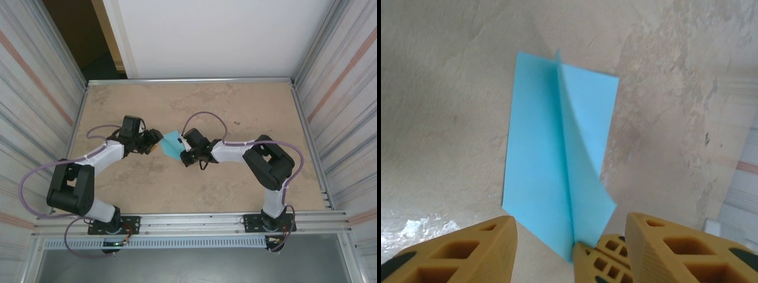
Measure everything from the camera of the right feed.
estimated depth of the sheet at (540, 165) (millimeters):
167
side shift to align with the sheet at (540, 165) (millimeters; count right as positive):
-21
